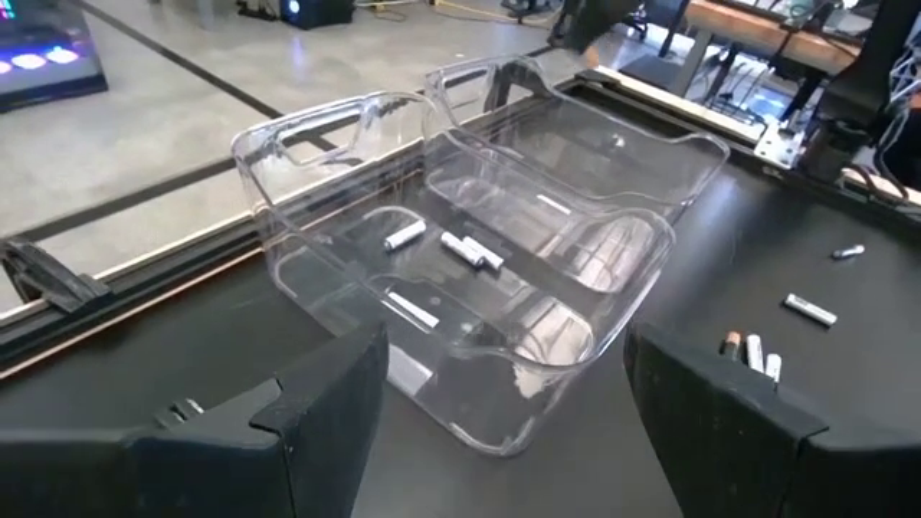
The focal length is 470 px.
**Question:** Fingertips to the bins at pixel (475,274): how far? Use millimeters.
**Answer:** The bins at pixel (475,274) is 278 mm away.

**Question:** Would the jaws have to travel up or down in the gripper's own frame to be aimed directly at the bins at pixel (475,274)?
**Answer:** It's down.

